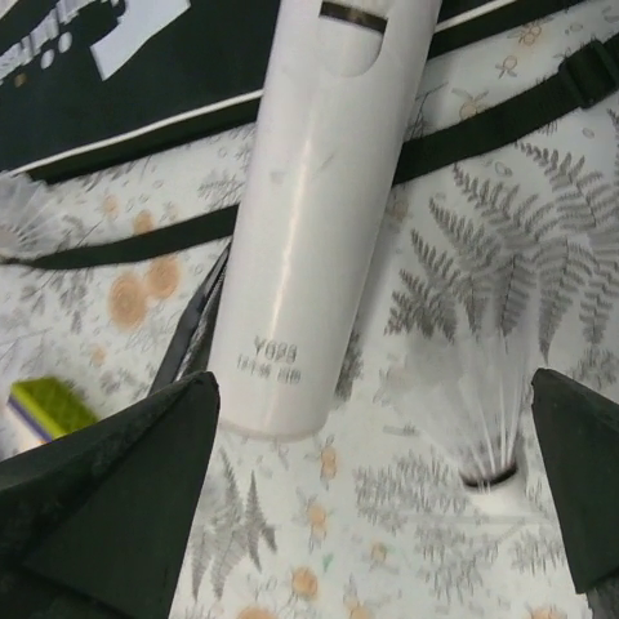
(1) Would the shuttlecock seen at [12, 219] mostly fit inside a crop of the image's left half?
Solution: yes
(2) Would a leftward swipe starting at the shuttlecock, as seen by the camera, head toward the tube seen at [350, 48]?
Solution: no
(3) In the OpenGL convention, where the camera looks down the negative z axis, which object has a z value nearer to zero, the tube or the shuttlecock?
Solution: the tube
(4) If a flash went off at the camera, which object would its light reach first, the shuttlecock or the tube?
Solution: the tube
